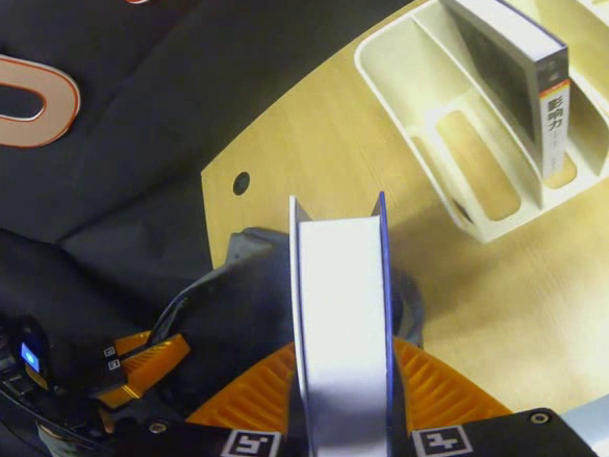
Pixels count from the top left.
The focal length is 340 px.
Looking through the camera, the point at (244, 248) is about 54.9 cm away.
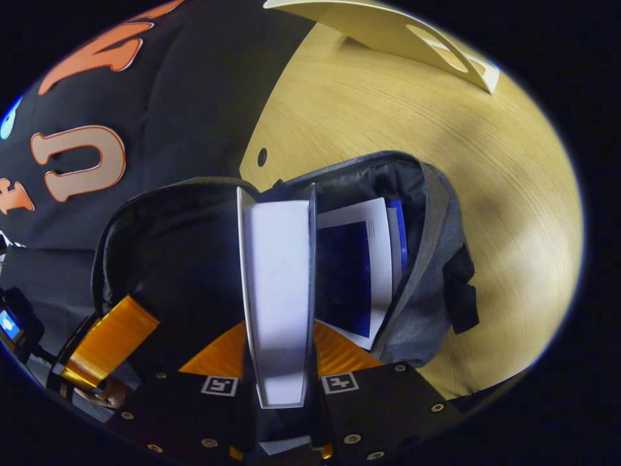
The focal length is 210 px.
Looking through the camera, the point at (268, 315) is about 9.7 cm away.
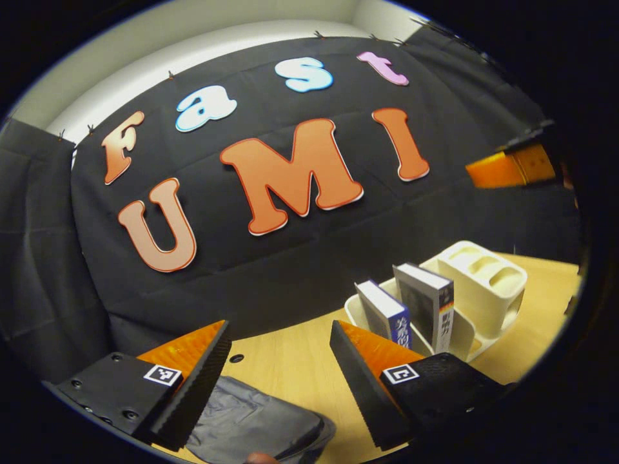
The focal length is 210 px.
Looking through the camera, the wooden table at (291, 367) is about 33.7 cm away.
